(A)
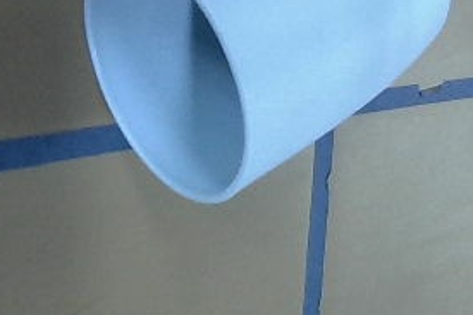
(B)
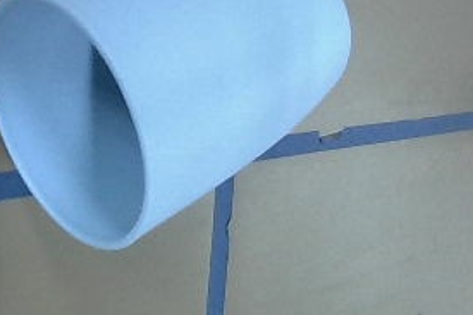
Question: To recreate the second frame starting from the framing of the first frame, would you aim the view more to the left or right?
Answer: right

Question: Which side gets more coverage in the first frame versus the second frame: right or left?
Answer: left

